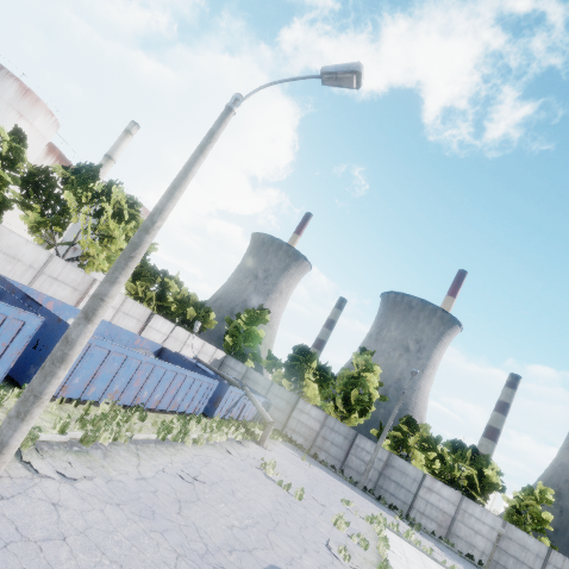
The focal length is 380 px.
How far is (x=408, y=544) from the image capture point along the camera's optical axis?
22038mm

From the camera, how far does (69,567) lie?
5.61 m

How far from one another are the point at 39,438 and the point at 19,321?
283 centimetres

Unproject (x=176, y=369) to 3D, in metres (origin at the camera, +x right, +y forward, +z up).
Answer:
(-4.83, 16.57, -3.77)

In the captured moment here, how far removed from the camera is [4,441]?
253 inches

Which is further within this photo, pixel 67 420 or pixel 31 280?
pixel 31 280

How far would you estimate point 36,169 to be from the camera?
19281 millimetres

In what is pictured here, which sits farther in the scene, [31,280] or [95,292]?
[31,280]

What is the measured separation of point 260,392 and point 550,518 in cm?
2592

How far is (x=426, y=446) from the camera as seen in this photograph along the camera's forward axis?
34790mm

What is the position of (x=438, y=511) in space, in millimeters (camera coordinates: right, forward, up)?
(11740, 30923, -17541)

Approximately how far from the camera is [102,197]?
69.1 feet

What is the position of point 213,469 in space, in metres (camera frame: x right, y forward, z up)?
(-2.71, 14.17, -6.92)

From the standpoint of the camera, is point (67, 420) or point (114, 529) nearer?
point (114, 529)

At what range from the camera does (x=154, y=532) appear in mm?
7868

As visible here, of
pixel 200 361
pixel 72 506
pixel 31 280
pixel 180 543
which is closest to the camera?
pixel 72 506

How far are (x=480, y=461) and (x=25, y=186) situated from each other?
40926 mm

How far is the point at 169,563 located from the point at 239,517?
456cm

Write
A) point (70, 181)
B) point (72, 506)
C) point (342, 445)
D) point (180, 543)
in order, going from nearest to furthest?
point (72, 506) → point (180, 543) → point (70, 181) → point (342, 445)

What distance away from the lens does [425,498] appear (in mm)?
31373

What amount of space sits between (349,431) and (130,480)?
27.5m

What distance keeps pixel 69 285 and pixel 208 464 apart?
10.9 m

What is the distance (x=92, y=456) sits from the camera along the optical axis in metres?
9.37
